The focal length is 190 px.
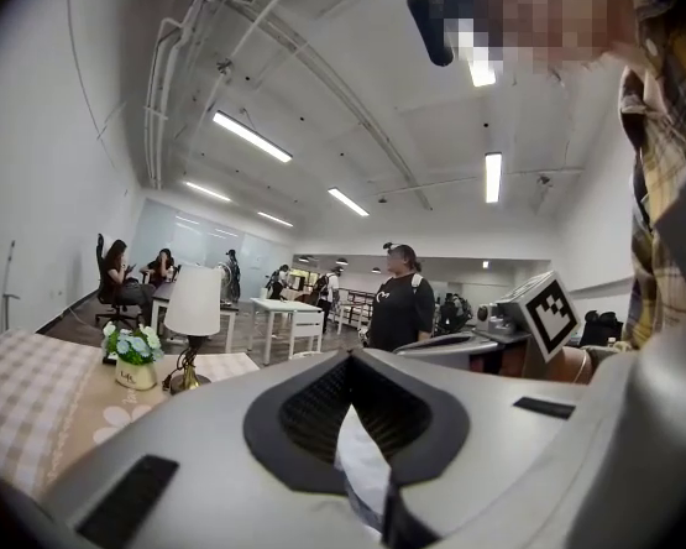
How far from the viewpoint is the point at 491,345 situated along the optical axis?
0.464 ft

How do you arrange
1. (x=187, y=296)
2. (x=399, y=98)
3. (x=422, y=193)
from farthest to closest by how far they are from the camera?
(x=422, y=193), (x=399, y=98), (x=187, y=296)

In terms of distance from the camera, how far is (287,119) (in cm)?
197.5

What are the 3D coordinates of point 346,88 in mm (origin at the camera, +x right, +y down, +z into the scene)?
(28, -1944, 1411)

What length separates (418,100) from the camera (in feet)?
4.630

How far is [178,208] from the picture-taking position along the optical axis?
359.0 centimetres

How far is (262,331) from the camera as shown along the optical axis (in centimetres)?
314.1

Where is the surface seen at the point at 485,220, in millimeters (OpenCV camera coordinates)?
(2998, -1082, 3245)

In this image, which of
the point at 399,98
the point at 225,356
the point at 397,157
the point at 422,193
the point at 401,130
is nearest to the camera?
the point at 225,356

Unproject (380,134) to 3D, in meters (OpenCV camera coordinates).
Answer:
(0.477, -1.810, 1.999)

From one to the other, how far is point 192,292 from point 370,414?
51.8cm

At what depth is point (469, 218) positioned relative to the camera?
3.433 meters

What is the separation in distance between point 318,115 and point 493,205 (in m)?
3.754

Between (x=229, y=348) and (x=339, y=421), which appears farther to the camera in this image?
(x=229, y=348)

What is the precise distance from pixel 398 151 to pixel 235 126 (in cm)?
220.5

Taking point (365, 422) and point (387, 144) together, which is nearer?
point (365, 422)

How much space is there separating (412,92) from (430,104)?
10.16 inches

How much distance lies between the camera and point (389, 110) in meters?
1.636

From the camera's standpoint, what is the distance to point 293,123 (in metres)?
2.046

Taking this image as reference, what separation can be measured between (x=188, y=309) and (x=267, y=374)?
0.484m

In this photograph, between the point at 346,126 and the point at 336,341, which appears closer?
the point at 346,126

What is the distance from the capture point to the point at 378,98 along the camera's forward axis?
1493mm

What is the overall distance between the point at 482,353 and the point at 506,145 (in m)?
2.946
